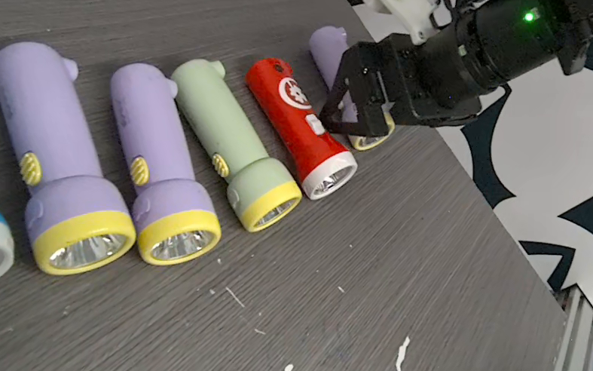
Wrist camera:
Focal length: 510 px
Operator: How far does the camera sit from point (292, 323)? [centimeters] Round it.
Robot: Approx. 36 cm
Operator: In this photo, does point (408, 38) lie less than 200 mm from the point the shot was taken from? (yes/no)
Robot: No
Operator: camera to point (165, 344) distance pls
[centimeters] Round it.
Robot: Approx. 30 cm
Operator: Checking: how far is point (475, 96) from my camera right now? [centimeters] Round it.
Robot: Approx. 37 cm
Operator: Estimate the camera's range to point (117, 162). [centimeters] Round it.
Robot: Approx. 34 cm
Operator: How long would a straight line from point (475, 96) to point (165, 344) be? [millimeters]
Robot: Approx. 264 mm
